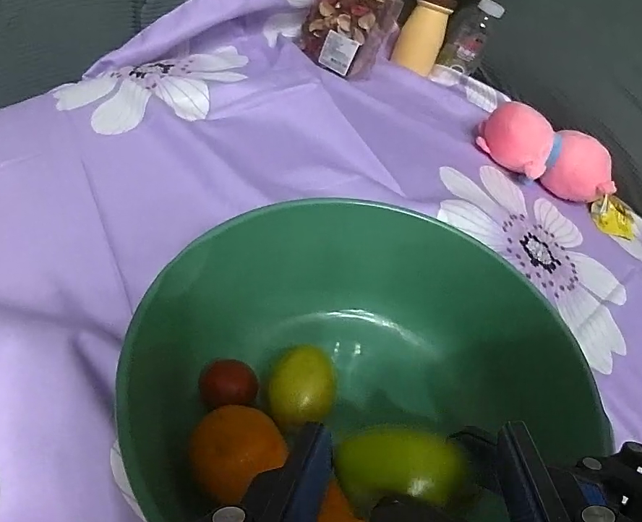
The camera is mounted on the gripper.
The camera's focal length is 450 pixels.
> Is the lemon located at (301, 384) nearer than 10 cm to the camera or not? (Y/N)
N
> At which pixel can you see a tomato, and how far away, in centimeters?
(228, 384), 21 cm
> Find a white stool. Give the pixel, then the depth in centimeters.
Can't see any white stool
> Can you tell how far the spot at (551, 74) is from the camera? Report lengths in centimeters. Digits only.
57
